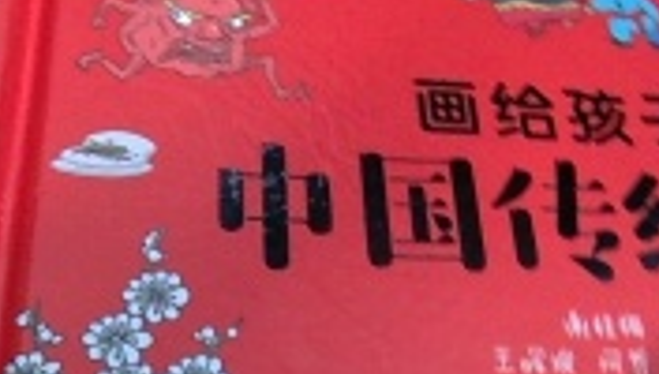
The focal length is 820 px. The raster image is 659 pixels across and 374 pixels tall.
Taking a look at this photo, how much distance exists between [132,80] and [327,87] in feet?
0.08

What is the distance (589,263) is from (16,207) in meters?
0.07

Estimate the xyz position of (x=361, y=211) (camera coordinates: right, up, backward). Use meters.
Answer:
(0.004, -0.003, -0.098)

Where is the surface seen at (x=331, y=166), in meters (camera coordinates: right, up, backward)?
(0.000, 0.002, -0.101)

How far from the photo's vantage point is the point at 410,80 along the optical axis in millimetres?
109

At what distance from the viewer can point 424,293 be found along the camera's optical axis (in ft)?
0.31

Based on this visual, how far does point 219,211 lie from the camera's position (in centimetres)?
9.5

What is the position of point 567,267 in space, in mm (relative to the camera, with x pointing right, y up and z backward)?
(28, -10, -99)

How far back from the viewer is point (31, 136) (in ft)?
0.32

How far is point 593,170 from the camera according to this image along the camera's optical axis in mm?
107

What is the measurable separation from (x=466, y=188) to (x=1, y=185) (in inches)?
2.18

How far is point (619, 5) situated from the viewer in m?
0.13

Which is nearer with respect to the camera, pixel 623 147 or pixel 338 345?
pixel 338 345

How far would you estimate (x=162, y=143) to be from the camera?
98 mm

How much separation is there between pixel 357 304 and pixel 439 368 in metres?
0.01

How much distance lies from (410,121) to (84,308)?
47 mm

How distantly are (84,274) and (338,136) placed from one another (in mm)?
36

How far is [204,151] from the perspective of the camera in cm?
9.9

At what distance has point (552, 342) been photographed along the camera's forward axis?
0.308 feet
